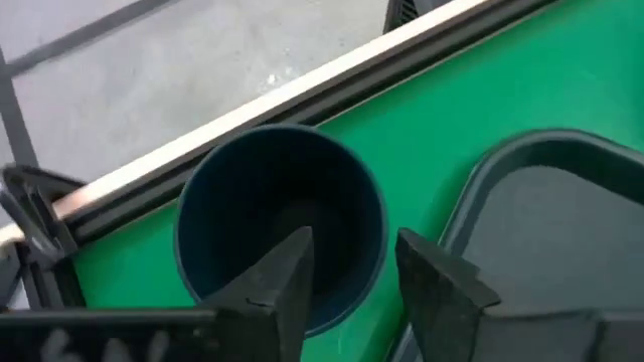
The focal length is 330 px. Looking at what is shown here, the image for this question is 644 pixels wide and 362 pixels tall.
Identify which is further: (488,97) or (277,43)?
(277,43)

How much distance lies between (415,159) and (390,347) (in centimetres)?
13.4

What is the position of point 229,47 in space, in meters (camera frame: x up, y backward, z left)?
(0.524, -1.247, 0.365)

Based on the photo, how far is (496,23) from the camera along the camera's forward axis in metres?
0.262

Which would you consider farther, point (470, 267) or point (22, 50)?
point (22, 50)

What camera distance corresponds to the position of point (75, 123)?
1199mm

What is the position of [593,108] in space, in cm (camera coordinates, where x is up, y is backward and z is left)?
(5.9, -25.1, -21.0)

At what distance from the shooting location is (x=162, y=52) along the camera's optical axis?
125.4cm

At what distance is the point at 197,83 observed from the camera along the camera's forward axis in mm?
1219

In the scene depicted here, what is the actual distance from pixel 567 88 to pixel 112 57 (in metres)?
1.489

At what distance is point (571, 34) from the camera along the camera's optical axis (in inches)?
10.54

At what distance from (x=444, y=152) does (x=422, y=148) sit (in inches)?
0.67

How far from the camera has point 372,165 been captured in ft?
0.815

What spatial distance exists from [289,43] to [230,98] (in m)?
0.305

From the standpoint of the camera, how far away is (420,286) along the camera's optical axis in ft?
0.275

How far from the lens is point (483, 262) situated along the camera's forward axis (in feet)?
0.742

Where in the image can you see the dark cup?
(283, 226)
